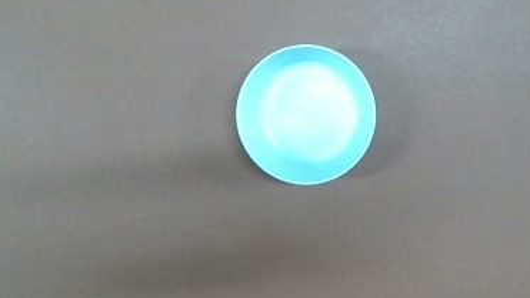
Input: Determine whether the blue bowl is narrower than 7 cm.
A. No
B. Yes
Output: A. No
